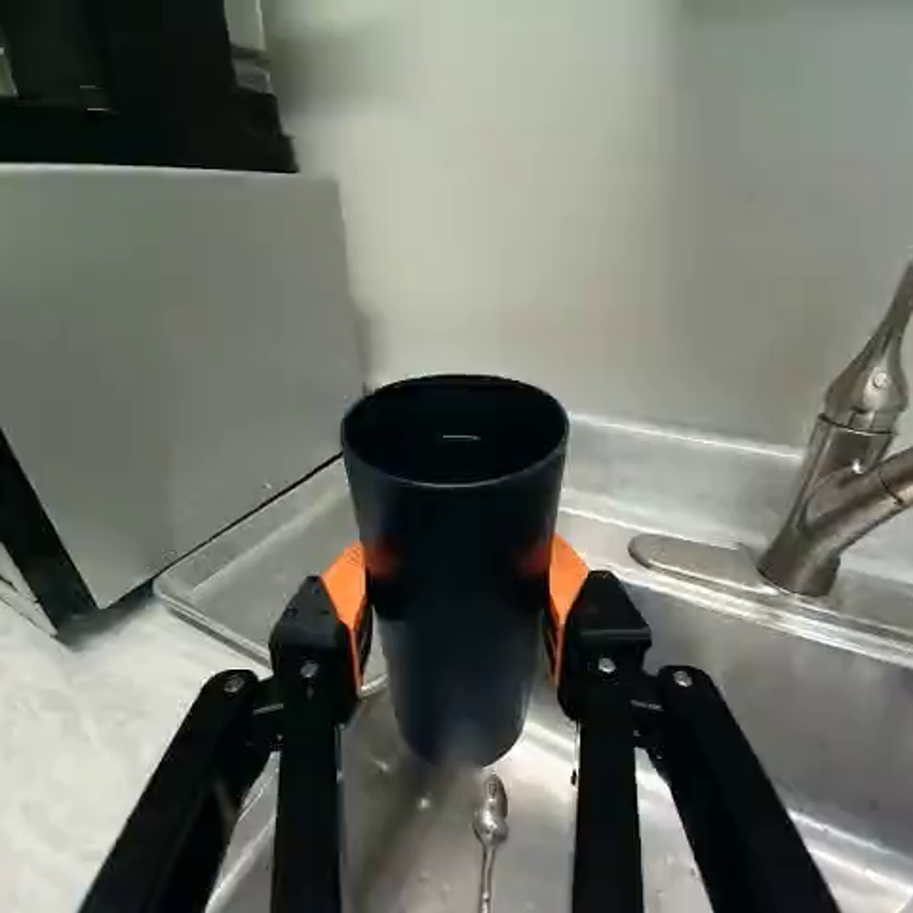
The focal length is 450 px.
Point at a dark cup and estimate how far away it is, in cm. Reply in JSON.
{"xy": [455, 457], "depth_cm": 15.8}
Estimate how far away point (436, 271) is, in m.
0.528
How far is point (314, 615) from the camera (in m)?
0.130
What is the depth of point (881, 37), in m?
0.301
